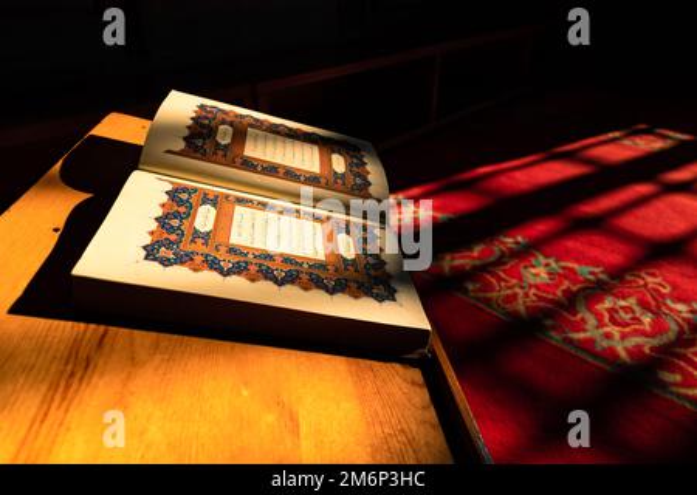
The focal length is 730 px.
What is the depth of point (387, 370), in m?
0.51
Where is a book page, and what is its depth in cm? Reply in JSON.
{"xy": [247, 251], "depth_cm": 52.7}
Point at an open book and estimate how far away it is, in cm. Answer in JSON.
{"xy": [253, 234], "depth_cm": 54.9}
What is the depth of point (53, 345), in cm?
47.1
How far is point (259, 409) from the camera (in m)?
0.46
